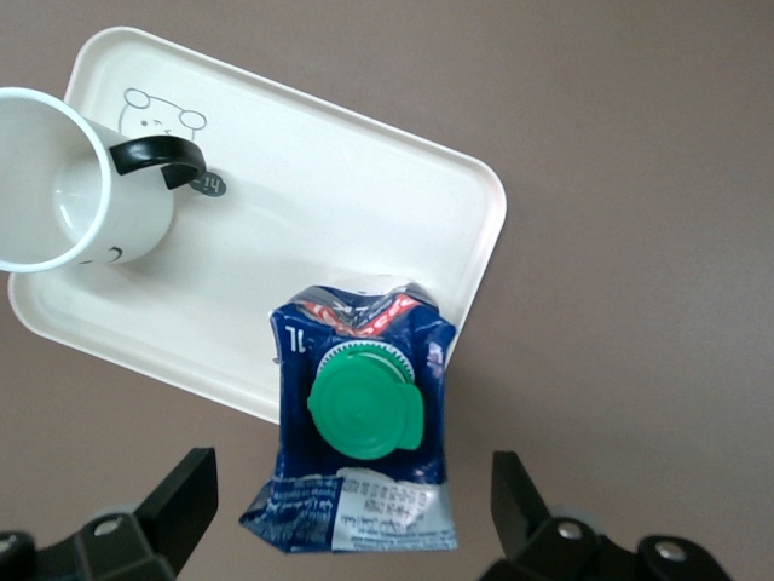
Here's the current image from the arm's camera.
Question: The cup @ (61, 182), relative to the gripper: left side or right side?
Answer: left

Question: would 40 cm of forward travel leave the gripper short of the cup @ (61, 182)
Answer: no

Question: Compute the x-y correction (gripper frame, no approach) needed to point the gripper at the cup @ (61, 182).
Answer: left by 21.7 cm, up by 11.7 cm

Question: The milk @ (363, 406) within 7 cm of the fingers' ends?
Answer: yes

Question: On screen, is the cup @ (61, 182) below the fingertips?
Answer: no

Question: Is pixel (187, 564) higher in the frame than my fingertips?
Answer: no

